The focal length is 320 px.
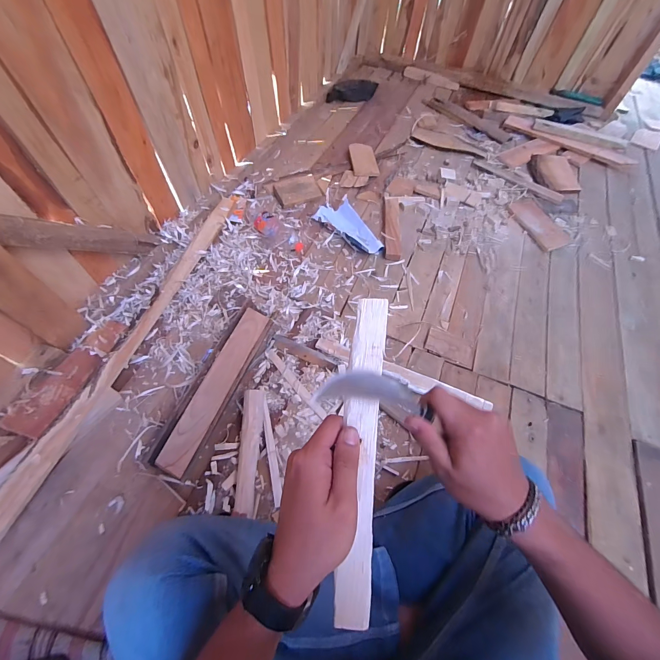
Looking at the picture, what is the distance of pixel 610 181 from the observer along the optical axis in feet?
4.337

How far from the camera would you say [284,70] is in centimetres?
123.2

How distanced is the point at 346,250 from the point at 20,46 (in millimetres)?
774

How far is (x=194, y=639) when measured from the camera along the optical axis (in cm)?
32.4

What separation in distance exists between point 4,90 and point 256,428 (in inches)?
28.65

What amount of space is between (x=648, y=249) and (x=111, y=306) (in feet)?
5.611

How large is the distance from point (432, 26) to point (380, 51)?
0.276 meters

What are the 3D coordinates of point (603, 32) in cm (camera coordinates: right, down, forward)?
(120.1, -130.7, 141.5)

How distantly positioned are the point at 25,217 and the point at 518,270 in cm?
125.6

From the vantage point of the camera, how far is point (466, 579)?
449mm

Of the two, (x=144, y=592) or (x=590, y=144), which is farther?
(x=590, y=144)

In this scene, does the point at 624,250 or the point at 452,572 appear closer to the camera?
the point at 452,572

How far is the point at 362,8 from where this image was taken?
1601 millimetres

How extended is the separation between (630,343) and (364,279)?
2.551ft

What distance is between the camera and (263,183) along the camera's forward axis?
45.25 inches

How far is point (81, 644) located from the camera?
0.502 metres

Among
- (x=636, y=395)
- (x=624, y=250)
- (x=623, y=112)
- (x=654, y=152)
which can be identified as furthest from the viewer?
(x=623, y=112)

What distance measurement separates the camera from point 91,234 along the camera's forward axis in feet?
2.332

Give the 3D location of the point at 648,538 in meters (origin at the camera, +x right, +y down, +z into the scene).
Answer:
(0.652, 0.427, 0.660)

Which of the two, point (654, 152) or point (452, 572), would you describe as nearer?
point (452, 572)

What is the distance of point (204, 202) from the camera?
1029 mm

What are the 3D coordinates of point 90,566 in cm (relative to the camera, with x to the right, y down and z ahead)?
(-42.0, 41.5, 56.4)

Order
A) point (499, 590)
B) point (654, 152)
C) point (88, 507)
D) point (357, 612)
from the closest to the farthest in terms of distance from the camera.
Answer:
point (357, 612) → point (499, 590) → point (88, 507) → point (654, 152)
